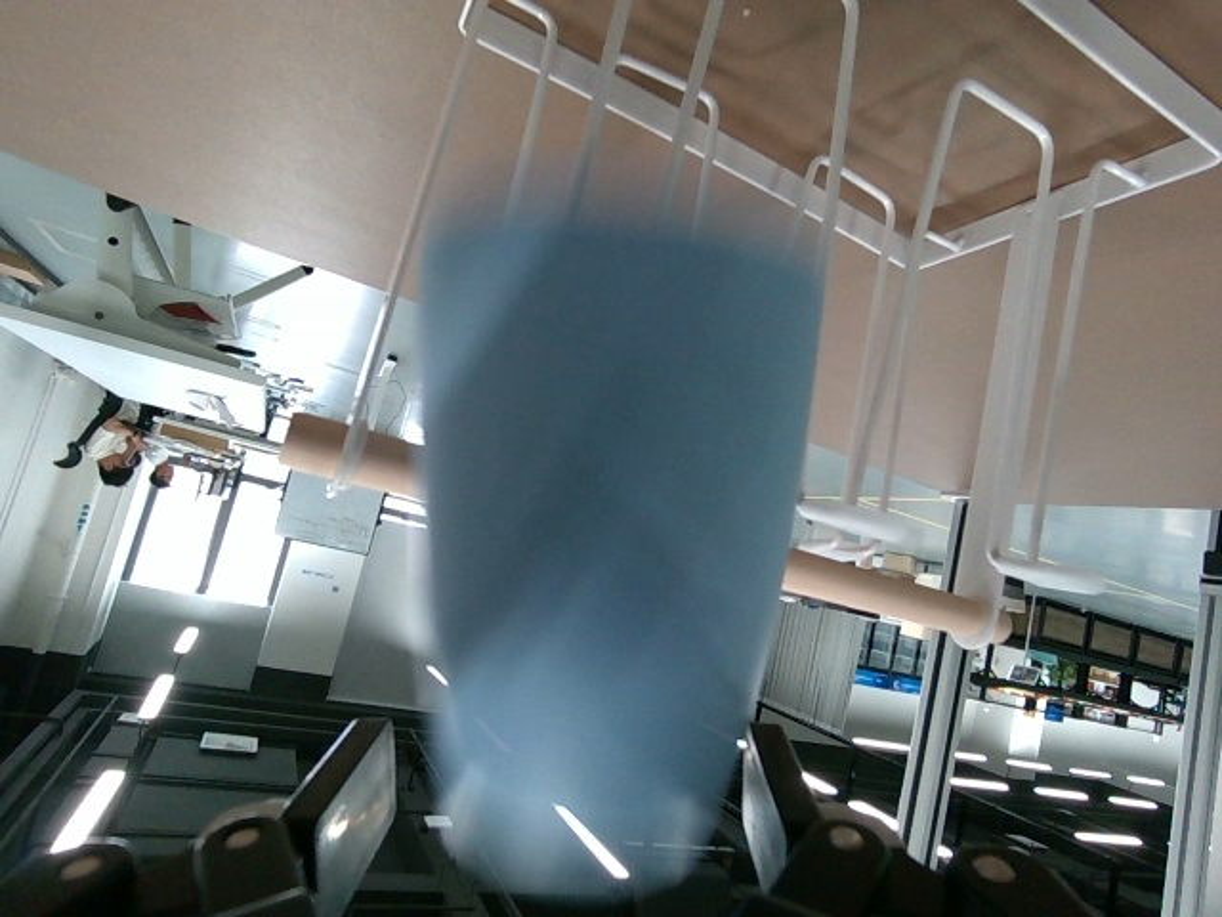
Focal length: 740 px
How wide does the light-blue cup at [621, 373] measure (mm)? 63
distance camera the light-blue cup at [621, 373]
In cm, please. 13
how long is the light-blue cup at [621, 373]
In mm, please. 112
